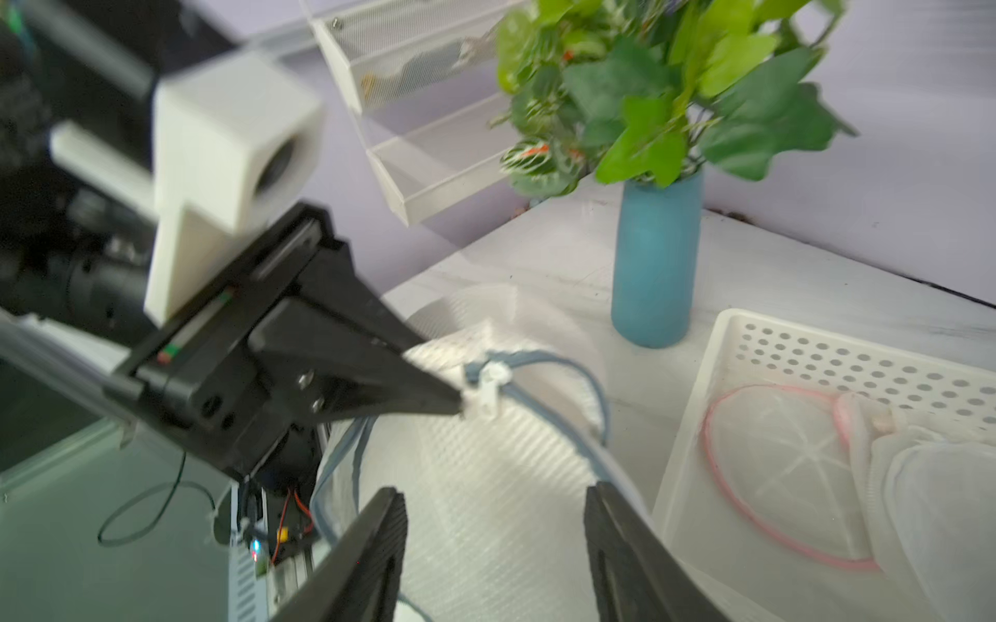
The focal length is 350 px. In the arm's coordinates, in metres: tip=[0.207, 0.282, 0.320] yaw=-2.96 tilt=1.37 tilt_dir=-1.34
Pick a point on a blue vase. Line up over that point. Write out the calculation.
Blue vase: at (662, 212)
Spot straight below the gripper: (544, 593)
Error right in the picture ≈ 0.146 m
Error up in the picture ≈ 0.280 m
Picture right, in the arm's axes = (cos(yaw), sin(yaw)) = (cos(-2.96), sin(-2.96)) = (-0.984, -0.181)
Picture up, in the arm's axes = (-sin(yaw), cos(yaw)) = (0.181, -0.984)
Move = error right · picture right + error up · picture up = 0.146 · (-0.984, -0.181) + 0.280 · (0.181, -0.984) = (-0.093, -0.302) m
Target = tip + move = (0.207, 0.282) + (-0.093, -0.302) = (0.114, -0.020) m
Distance to move = √((-0.093)² + (-0.302)²) = 0.316 m
Lined up before moving (within 0.02 m)? 0.316 ≥ 0.02, so no
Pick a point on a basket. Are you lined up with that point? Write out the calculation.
Basket: at (759, 579)
Spot straight below the gripper: (544, 593)
Error right in the picture ≈ 0.149 m
Error up in the picture ≈ 0.052 m
Picture right, in the arm's axes = (cos(yaw), sin(yaw)) = (cos(-2.96), sin(-2.96)) = (-0.984, -0.181)
Picture up, in the arm's axes = (-sin(yaw), cos(yaw)) = (0.181, -0.984)
Move = error right · picture right + error up · picture up = 0.149 · (-0.984, -0.181) + 0.052 · (0.181, -0.984) = (-0.137, -0.078) m
Target = tip + move = (0.207, 0.282) + (-0.137, -0.078) = (0.070, 0.204) m
Distance to move = √((-0.137)² + (-0.078)²) = 0.158 m
Lined up (within 0.02 m)? 0.158 ≥ 0.02, so no
